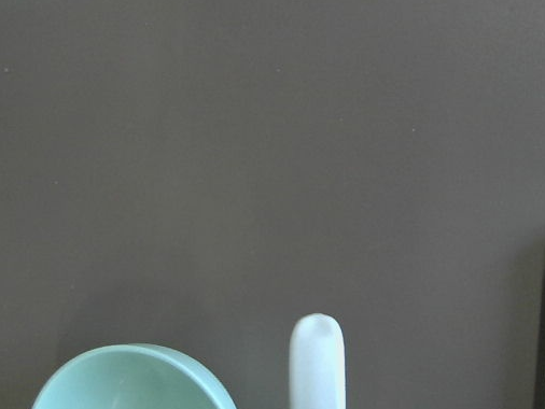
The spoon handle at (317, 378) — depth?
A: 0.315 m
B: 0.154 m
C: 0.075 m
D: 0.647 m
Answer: B
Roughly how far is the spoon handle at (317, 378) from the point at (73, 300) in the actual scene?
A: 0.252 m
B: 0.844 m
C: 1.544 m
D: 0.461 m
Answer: A
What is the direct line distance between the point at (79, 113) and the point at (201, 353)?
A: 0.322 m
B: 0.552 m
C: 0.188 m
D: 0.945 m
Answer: C
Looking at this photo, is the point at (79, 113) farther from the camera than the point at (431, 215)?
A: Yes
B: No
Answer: A
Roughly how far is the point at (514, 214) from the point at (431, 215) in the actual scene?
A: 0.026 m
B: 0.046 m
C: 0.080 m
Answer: B
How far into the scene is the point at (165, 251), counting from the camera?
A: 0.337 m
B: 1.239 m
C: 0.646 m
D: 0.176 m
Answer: A
